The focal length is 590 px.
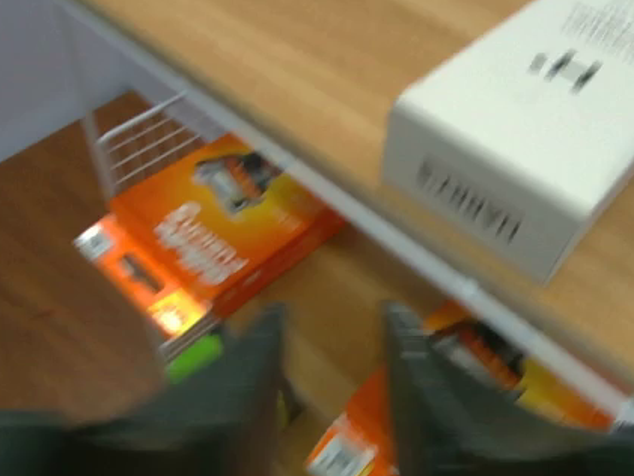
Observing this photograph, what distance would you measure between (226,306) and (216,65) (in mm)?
155

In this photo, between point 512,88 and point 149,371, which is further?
point 149,371

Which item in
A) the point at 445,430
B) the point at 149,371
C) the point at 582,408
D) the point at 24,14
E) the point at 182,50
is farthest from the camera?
the point at 24,14

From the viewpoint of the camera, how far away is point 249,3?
23.8 cm

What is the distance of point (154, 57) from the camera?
8.73 inches

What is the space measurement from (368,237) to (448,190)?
0.719ft

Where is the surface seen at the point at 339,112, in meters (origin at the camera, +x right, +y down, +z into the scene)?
(0.008, -0.042, 0.199)

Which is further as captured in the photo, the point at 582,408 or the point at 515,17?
the point at 582,408

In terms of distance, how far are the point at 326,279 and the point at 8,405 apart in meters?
0.380

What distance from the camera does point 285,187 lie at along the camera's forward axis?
1.223ft

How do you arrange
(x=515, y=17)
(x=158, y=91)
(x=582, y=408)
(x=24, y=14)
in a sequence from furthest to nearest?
(x=158, y=91) > (x=24, y=14) > (x=582, y=408) > (x=515, y=17)

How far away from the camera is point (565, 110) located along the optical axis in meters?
0.151

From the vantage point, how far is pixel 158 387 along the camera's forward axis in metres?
0.575

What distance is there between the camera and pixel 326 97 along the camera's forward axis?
0.666ft

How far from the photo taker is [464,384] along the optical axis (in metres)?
0.090

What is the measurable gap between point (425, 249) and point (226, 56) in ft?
0.336

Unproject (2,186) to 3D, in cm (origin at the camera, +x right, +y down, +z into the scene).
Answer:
(-38.3, -6.3, 73.1)

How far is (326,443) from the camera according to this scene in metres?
0.278

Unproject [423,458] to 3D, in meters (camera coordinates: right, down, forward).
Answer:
(0.012, 0.026, 0.068)

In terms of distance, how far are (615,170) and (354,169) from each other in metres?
0.074

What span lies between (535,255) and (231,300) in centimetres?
21.0

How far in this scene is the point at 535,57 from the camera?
0.164 meters

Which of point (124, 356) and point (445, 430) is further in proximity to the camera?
point (124, 356)
